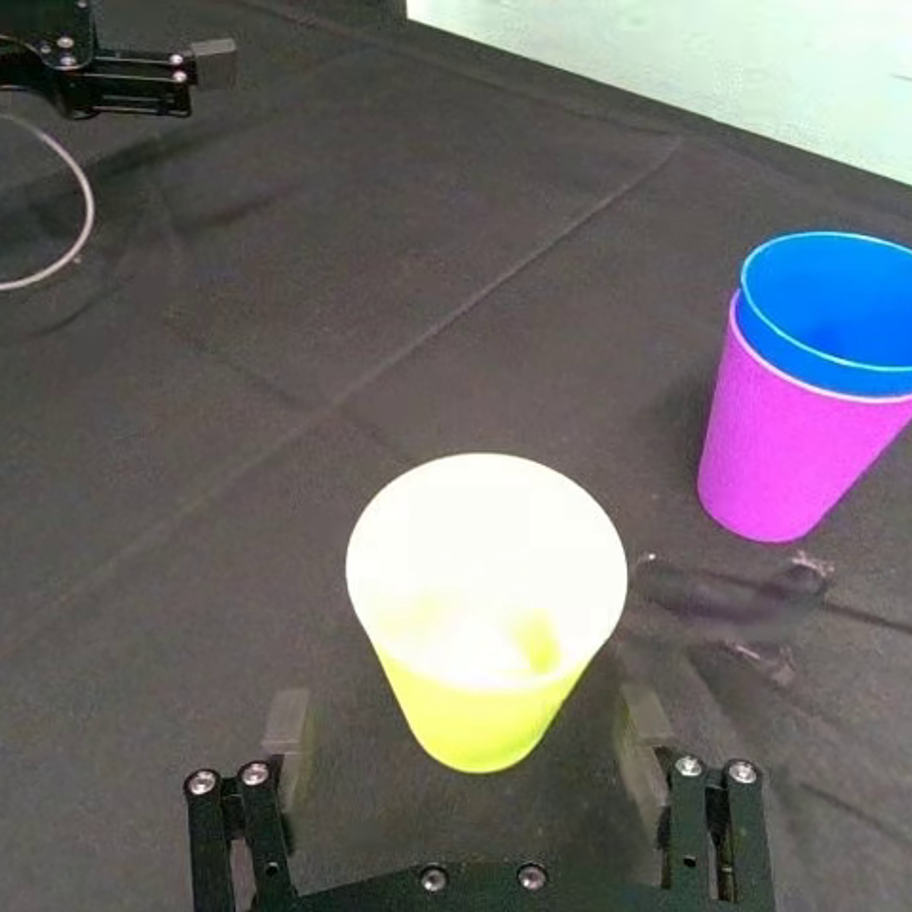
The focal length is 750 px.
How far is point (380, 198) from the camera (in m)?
0.429
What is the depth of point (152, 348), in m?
0.351
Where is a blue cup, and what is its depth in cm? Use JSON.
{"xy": [854, 314], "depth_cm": 24.3}
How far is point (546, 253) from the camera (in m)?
0.389
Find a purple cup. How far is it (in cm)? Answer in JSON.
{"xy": [791, 445], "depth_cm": 22.4}
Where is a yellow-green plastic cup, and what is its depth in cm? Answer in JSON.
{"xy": [487, 569], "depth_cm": 20.8}
